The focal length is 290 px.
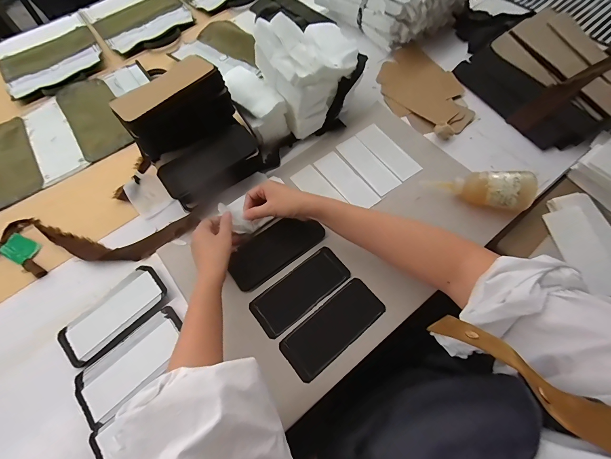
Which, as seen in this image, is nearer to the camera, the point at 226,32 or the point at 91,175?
the point at 91,175

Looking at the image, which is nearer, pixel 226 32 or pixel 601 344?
pixel 601 344

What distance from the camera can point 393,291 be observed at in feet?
1.595

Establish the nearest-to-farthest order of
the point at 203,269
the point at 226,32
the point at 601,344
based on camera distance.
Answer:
the point at 601,344, the point at 203,269, the point at 226,32

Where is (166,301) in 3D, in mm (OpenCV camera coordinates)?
(-229, 119, 474)

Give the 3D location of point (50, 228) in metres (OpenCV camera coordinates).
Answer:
(-0.482, -0.002, 0.543)

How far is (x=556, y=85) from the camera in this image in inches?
21.28

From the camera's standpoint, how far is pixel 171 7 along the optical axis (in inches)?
31.83

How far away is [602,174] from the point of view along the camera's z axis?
18.82 inches

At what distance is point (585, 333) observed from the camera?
23.6 cm

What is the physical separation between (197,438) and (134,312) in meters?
0.289

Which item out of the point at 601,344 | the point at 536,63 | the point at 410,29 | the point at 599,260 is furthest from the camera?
the point at 410,29

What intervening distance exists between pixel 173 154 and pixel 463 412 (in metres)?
0.534

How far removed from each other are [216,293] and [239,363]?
112 millimetres

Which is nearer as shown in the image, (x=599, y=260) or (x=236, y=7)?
(x=599, y=260)

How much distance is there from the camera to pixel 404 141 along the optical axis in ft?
1.904

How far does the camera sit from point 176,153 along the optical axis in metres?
0.502

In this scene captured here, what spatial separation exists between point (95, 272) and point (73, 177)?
0.239 meters

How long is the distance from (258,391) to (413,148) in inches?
19.72

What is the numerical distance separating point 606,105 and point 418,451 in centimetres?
63.9

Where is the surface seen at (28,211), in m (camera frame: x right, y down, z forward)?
(-0.539, -0.035, 0.559)

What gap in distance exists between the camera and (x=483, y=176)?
0.472 m

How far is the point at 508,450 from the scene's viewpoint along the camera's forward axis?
0.683ft
